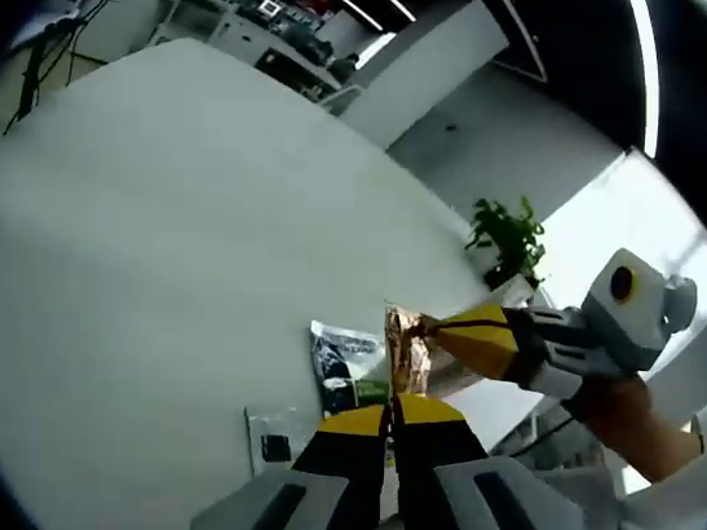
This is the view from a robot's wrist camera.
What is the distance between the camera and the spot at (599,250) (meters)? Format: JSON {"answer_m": 1.633}
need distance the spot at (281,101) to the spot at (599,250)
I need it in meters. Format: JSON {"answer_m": 2.517}
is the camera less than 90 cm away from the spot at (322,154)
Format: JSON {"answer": true}
